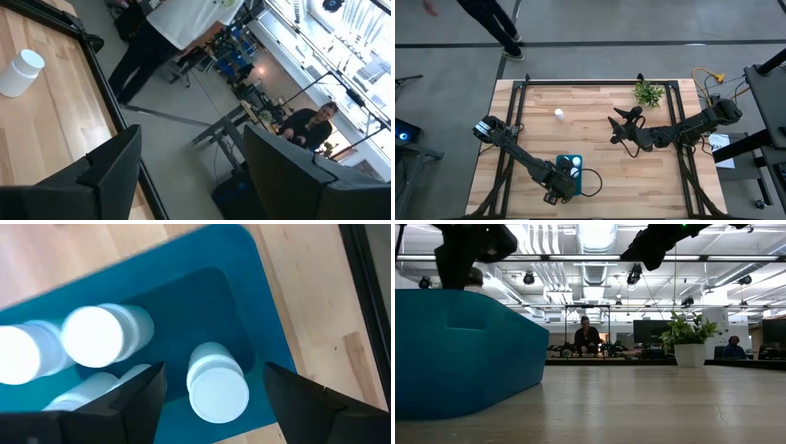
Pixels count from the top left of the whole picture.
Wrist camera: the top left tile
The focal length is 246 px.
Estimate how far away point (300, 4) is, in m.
4.431
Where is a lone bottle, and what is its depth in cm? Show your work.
Pixel: (19, 72)
Opposite edges: (2, 95), (37, 52)
Apparent span = sqrt((37 - 2)**2 + (95 - 52)**2) = 55 px
Actual span ~ 8.1 cm
Distance = focal length * actual span / apparent span = 246 * 8.1 / 55 = 36.2 cm
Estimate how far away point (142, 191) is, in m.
0.472
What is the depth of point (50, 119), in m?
0.405
